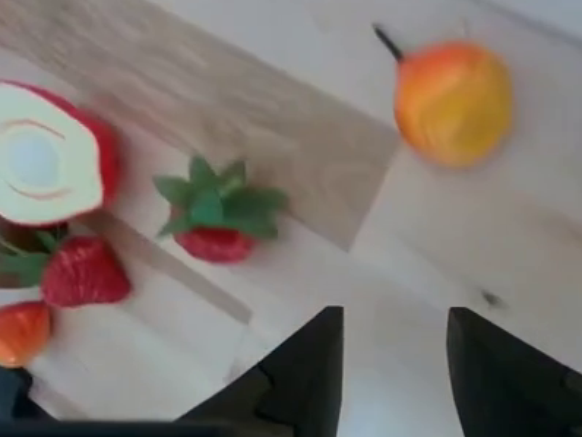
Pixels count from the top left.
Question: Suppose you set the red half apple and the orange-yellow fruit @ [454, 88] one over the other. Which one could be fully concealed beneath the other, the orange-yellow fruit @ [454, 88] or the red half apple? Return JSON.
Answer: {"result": "the orange-yellow fruit"}

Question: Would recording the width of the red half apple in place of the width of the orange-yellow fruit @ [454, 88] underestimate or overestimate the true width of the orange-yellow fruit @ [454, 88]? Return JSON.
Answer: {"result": "overestimate"}

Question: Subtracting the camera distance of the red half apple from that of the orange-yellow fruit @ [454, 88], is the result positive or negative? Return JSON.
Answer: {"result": "negative"}

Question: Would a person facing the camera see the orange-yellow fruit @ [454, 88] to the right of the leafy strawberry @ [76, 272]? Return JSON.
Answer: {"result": "no"}

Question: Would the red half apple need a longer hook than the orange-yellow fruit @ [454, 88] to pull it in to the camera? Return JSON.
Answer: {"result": "yes"}

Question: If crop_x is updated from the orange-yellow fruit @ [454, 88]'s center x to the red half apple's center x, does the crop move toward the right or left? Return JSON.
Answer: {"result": "left"}

